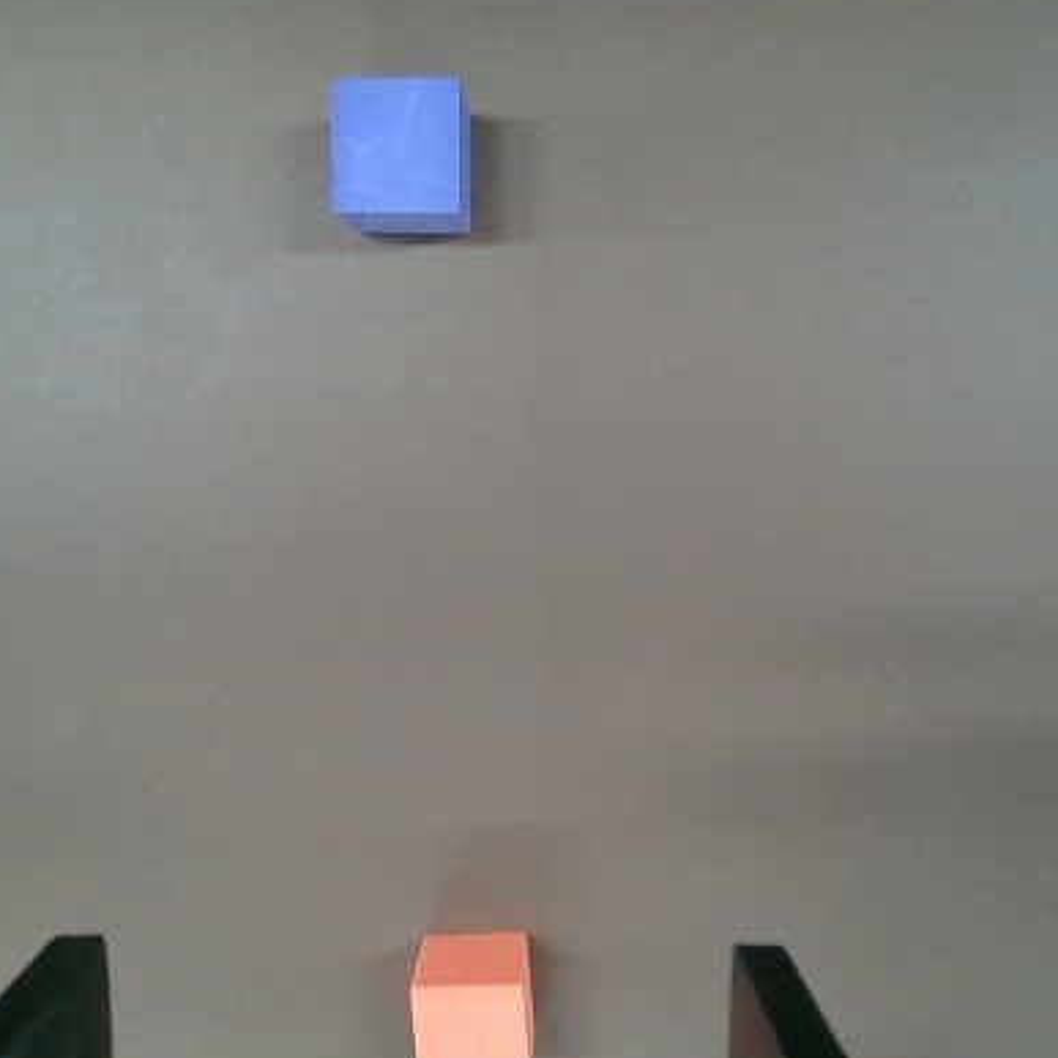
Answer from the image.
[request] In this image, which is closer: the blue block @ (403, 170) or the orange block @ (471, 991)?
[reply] That's the blue block.
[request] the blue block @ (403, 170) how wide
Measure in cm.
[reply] I'd put it at 6 centimeters.
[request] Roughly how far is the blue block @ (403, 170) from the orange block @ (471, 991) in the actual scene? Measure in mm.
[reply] Roughly 415 millimeters in a straight line.
